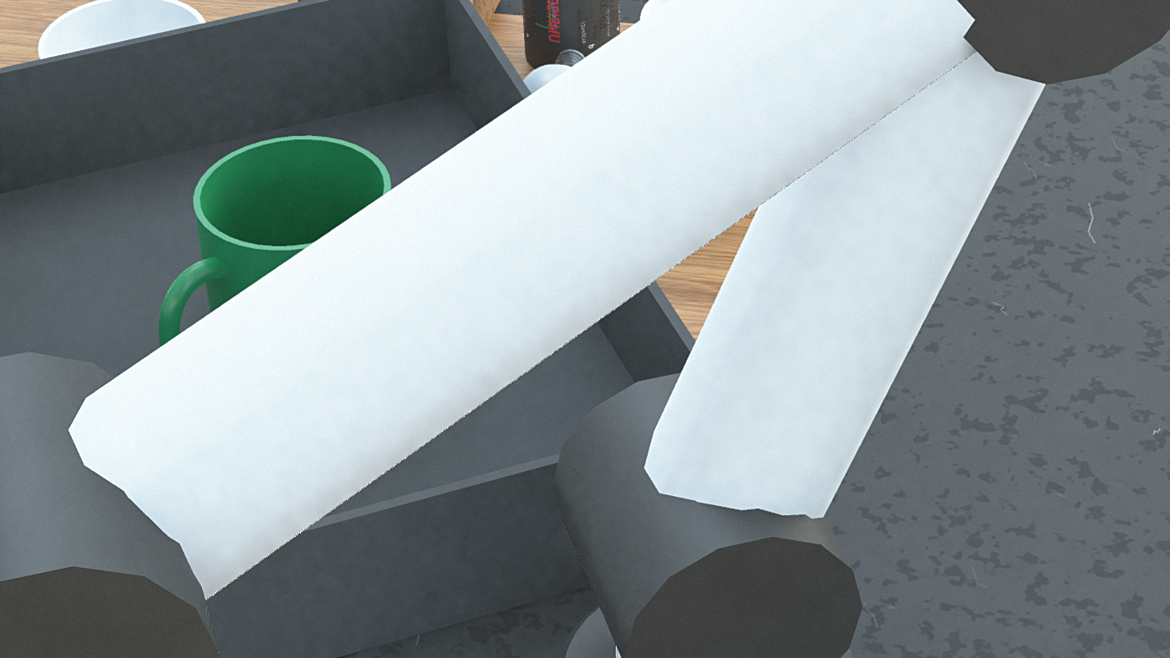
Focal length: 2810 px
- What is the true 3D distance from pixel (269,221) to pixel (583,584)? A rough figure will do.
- 26 cm
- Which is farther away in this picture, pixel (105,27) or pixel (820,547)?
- pixel (105,27)
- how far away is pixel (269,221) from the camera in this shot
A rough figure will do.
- 135 cm
